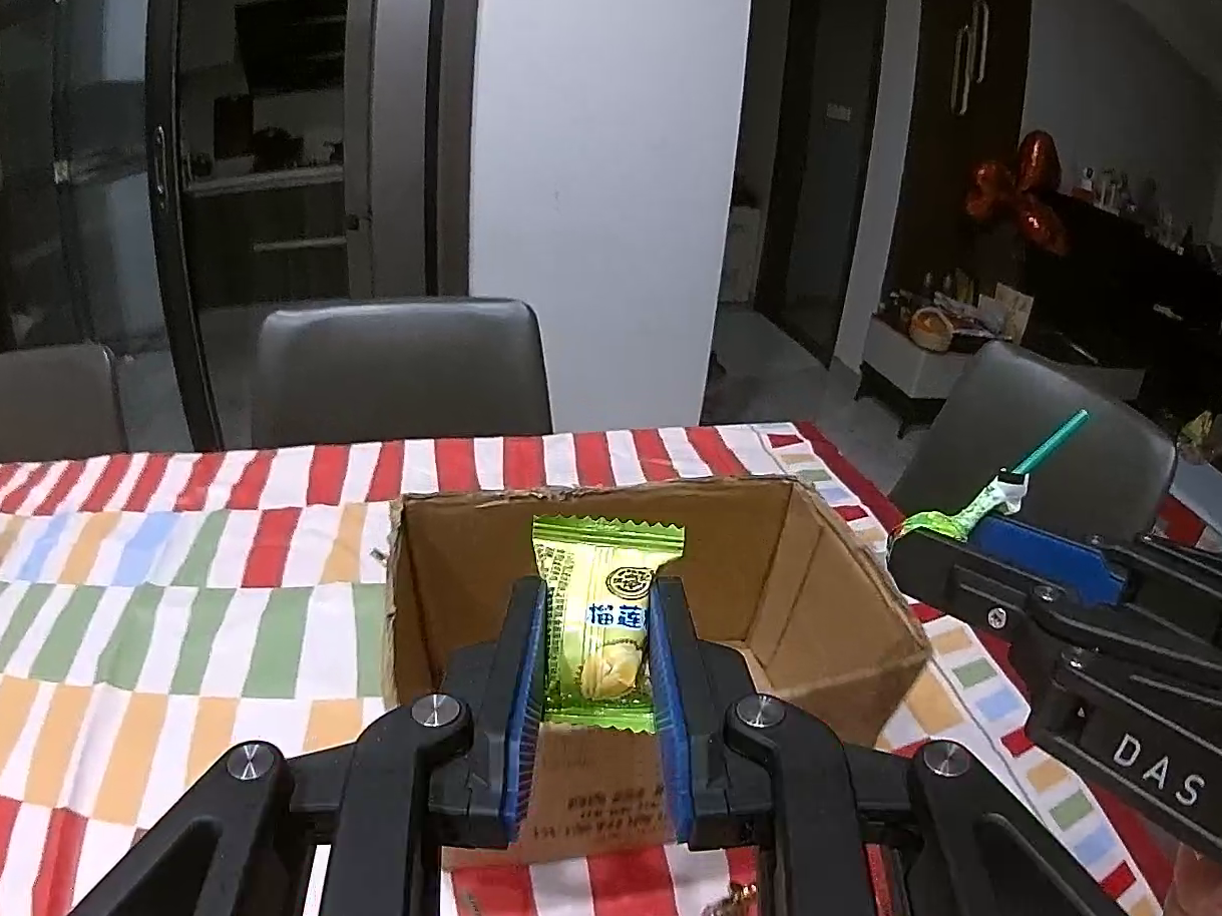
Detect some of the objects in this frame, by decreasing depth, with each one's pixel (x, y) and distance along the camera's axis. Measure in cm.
1. wicker basket: [930, 329]; 212.2 cm
2. red foil balloon: [992, 187]; 204.7 cm
3. red foil balloon: [1039, 170]; 204.2 cm
4. red foil balloon: [1038, 222]; 198.3 cm
5. black leather chair: [352, 372]; 71.8 cm
6. black leather chair: [1111, 480]; 59.2 cm
7. cardboard box: [767, 570]; 38.8 cm

